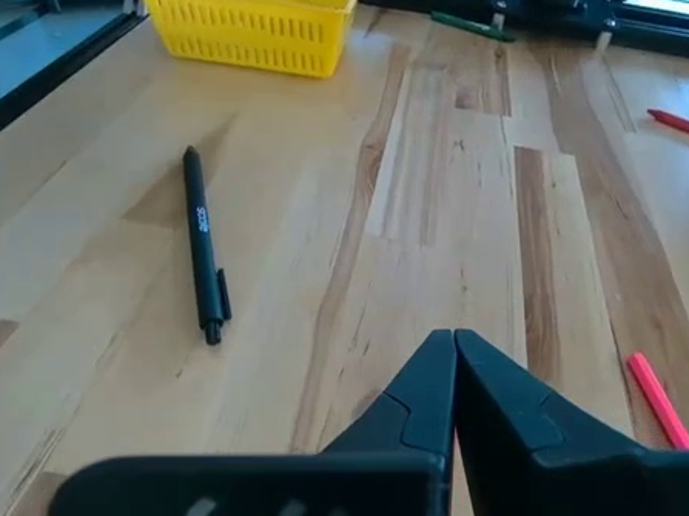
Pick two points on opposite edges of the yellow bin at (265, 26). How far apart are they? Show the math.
Real size ≈ 14.0 cm
Opposite edges: (157, 31), (347, 31)
Apparent size = 347 − 157 = 190 px
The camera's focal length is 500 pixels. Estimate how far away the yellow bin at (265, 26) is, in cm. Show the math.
Depth = focal length × real size / apparent size = 500 × 14.0 / 190 = 36.8 cm
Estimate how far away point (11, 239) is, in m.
0.24
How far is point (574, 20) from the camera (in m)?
0.48
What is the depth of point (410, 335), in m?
0.23
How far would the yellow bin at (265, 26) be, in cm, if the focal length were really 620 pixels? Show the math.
Depth = focal length × real size / apparent size = 620 × 14.0 / 190 = 45.7 cm
